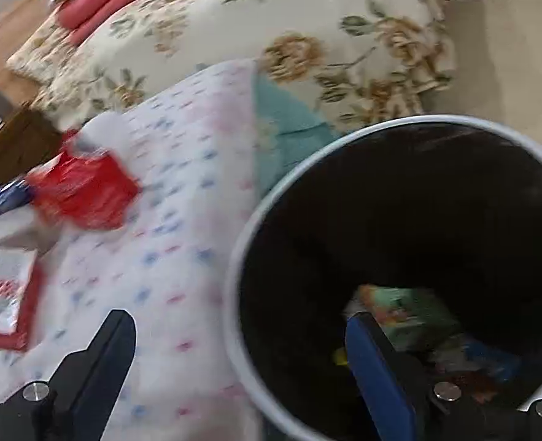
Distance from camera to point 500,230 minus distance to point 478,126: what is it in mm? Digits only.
30

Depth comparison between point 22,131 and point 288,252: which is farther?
point 22,131

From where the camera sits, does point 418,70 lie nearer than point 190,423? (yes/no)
No

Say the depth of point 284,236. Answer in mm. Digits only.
248

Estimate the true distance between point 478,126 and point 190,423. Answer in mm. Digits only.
226

